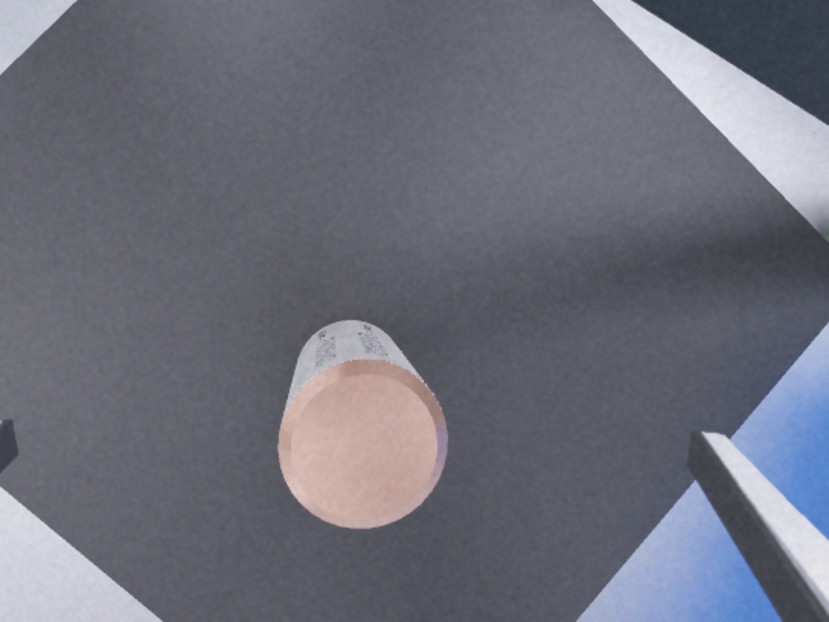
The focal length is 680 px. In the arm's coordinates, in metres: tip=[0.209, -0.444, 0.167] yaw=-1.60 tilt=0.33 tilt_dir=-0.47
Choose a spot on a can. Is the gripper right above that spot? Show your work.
Can: at (360, 429)
Where the gripper would land: (332, 303)
Offset right in the picture ≈ 0.008 m
Offset up in the picture ≈ -0.029 m
Picture right, in the arm's axes = (cos(yaw), sin(yaw)) = (cos(-1.60), sin(-1.60)) = (-0.029, -1.000)
Picture up, in the arm's axes = (-sin(yaw), cos(yaw)) = (1.000, -0.029)
Move = offset right * picture right + offset up * picture up = 0.008 * (-0.029, -1.000) + (-0.029) * (1.000, -0.029) = (-0.029, -0.007) m
Goal = tip + move = (0.209, -0.444) + (-0.029, -0.007) = (0.180, -0.451) m
Length of the move = sqrt((-0.029)^2 + (-0.007)^2) = 0.030 m
Lined up (within 0.02 m)? 0.030 >= 0.02, so no
